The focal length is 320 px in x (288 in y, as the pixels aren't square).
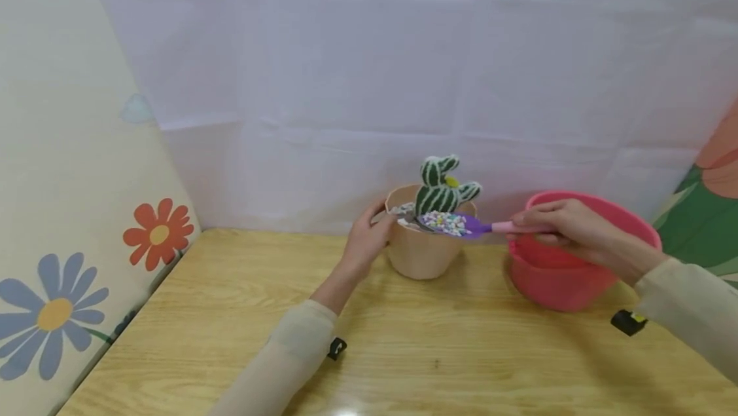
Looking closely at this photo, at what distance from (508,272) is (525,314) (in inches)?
4.09

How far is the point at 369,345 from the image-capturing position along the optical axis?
1.675 feet

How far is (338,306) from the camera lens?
0.440 metres

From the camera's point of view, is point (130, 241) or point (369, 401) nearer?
point (369, 401)

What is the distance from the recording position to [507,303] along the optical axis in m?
0.590

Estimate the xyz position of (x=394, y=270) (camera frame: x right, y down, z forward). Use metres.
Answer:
(0.051, 0.142, 0.646)

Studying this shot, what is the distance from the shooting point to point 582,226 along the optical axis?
396 mm

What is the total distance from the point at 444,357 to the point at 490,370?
7.5 cm

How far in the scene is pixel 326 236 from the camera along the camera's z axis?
2.353 feet

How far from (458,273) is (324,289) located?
0.323m

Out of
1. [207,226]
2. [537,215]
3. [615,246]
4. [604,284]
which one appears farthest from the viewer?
[207,226]

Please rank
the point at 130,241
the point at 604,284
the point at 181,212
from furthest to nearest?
the point at 181,212, the point at 130,241, the point at 604,284

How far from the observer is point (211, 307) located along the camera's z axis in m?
0.548

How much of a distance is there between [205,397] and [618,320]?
55.5cm

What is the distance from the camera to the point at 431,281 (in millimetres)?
634

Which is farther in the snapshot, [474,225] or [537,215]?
[474,225]

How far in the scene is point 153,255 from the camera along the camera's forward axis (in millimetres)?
598

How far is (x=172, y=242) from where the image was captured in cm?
63.9

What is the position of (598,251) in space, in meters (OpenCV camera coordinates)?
(0.298, 0.062, 0.396)

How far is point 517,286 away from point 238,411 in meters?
0.520

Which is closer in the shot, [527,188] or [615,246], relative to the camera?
[615,246]

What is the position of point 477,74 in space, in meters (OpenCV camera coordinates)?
(0.188, -0.253, 0.550)

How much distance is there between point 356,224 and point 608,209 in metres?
0.443
